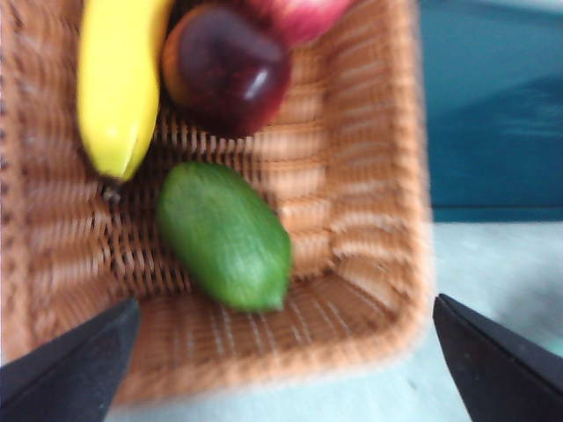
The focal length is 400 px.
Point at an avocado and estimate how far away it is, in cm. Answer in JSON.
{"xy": [224, 236], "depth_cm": 19.4}
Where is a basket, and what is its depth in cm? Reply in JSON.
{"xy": [352, 221], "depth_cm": 23.8}
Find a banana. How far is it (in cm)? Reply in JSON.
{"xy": [119, 79], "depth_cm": 19.2}
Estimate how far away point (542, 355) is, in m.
0.085
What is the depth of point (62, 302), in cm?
18.8
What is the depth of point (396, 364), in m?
0.278
